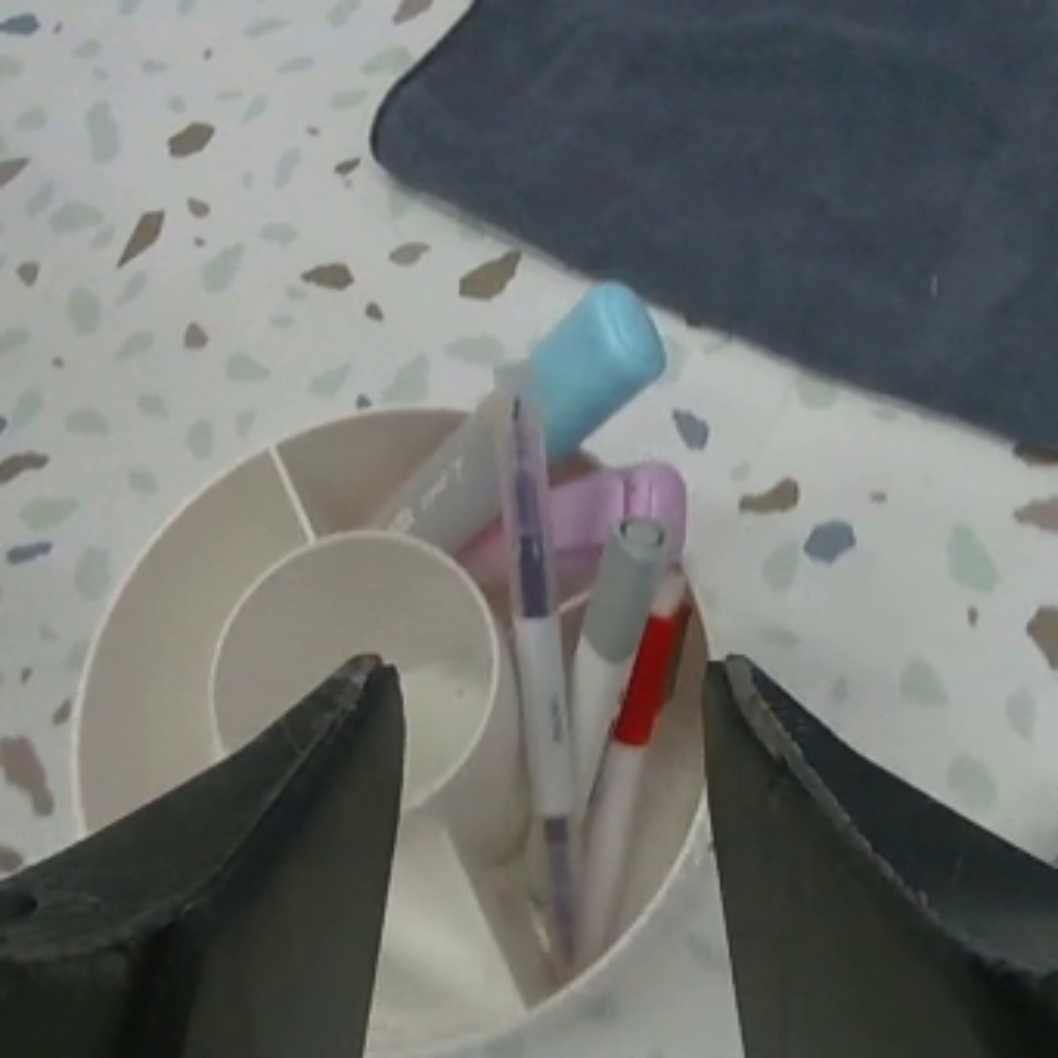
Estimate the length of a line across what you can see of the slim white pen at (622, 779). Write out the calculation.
Physical size ≈ 8.3 cm
Edge pixels: (583, 953), (671, 572)
Size in pixels = sqrt((671 - 583)^2 + (953 - 572)^2) = 391 px
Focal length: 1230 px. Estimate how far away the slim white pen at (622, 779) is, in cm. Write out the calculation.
Distance = focal length * physical size / size in pixels = 1230 * 8.3 / 391 = 26.1 cm
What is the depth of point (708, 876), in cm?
33.7
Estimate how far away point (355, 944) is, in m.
0.119
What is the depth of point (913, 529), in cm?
36.5
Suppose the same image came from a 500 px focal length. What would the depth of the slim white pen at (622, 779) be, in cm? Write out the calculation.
Distance = focal length * physical size / size in pixels = 500 * 8.3 / 391 = 10.6 cm
